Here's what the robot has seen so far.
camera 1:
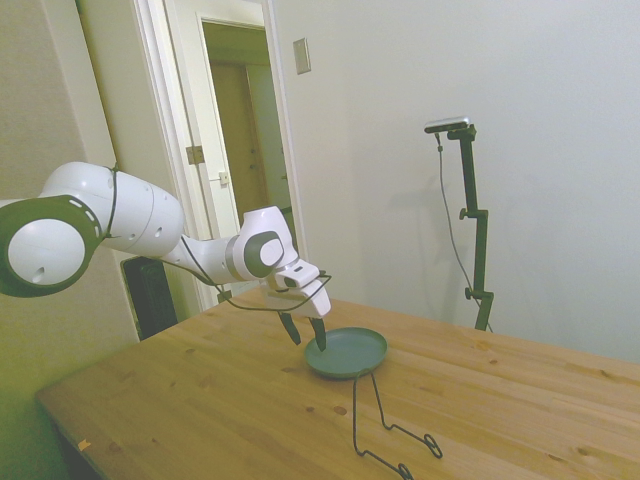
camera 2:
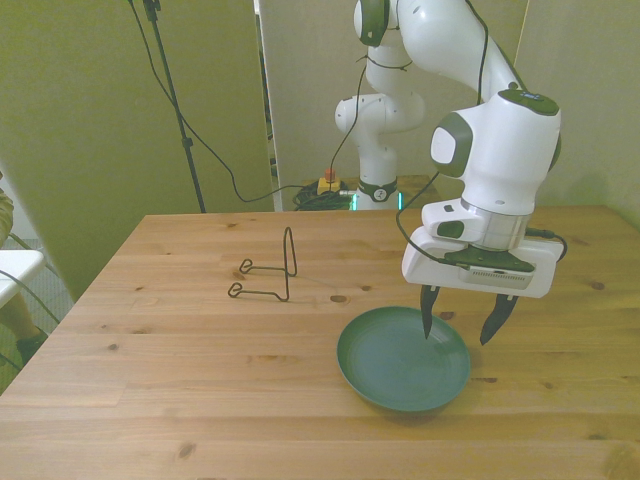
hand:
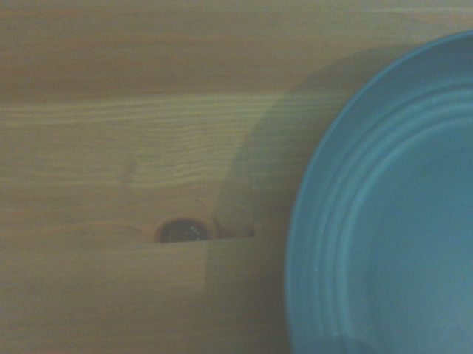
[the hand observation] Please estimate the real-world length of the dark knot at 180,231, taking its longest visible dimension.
0.019 metres
